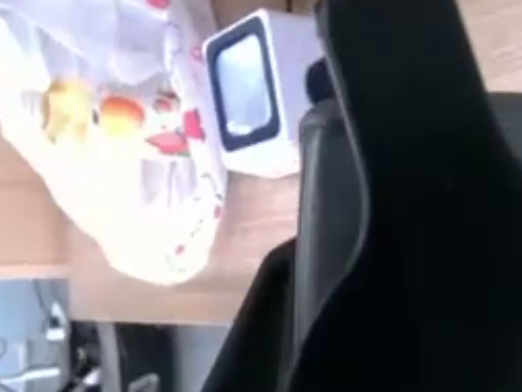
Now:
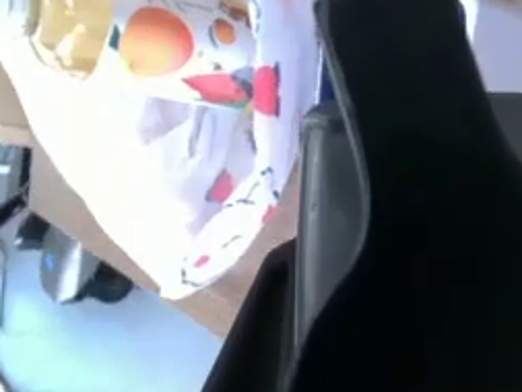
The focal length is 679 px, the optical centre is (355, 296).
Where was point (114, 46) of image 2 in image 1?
[96, 122]
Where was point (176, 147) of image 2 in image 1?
[158, 208]
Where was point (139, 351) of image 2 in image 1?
out of view
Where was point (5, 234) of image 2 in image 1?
out of view
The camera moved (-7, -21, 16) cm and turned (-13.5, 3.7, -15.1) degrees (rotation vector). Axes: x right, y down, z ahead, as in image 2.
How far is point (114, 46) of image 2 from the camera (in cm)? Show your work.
Same point in image 1: (96, 122)
Lens distortion: small
With the camera's turn undone = (96, 122) rotated by (13.5, -3.7, 15.1) degrees = (98, -149)
Shift in y = -149 - 46 = -195 px
Pixels from centre = -149 - 296 = -445 px
Depth = (focal length × move down - pixels from centre × move ahead) / shift = (679 × (-21) - (-445) × 16) / (-195) = (-14259 - (-7120)) / (-195) = -7139 / (-195) = 36.6 cm
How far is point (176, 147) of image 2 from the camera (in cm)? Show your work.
Same point in image 1: (158, 208)
Lens distortion: small
With the camera's turn undone = (158, 208) rotated by (13.5, -3.7, 15.1) degrees = (149, -26)
Shift in y = -26 - 147 = -173 px
Pixels from centre = -26 - 296 = -322 px
Depth = (focal length × move down - pixels from centre × move ahead) / shift = (679 × (-21) - (-322) × 16) / (-173) = (-14259 - (-5152)) / (-173) = -9107 / (-173) = 52.6 cm
